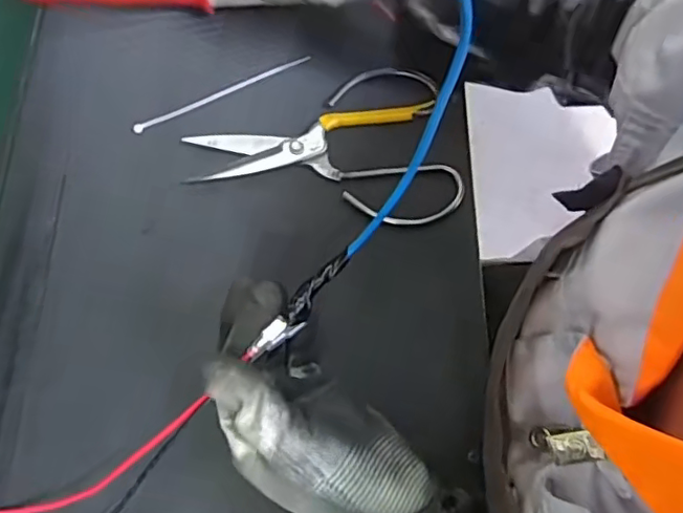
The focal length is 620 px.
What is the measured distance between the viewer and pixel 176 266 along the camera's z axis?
42.7 centimetres

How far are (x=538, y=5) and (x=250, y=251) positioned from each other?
0.253m

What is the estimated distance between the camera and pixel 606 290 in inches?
10.34

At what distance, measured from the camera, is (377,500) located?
294 mm

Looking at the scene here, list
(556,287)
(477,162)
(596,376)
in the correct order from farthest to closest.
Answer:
1. (477,162)
2. (556,287)
3. (596,376)

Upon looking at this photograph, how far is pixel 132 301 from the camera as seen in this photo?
41.9 cm

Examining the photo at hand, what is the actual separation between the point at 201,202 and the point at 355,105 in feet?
0.470

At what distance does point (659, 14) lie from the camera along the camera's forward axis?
290 mm

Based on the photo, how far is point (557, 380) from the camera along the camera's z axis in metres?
0.270

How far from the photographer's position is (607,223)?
0.267 m

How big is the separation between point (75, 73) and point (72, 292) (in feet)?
0.584

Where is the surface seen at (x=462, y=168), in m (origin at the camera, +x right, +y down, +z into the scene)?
(0.092, -0.067, 0.468)

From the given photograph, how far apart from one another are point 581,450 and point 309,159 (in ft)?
0.961

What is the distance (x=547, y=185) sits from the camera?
1.197 m

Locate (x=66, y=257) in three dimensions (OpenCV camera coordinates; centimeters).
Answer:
(-19.0, 0.1, 42.9)

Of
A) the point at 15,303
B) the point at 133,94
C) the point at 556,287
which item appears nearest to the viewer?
the point at 556,287

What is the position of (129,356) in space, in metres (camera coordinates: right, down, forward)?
(-0.138, 0.065, 0.403)

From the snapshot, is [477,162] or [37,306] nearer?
[37,306]

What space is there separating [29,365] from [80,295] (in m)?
0.054

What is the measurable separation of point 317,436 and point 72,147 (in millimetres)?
296

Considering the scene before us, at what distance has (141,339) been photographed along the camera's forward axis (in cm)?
40.8

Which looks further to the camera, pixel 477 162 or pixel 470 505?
pixel 477 162

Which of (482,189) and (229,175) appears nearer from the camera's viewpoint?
(229,175)
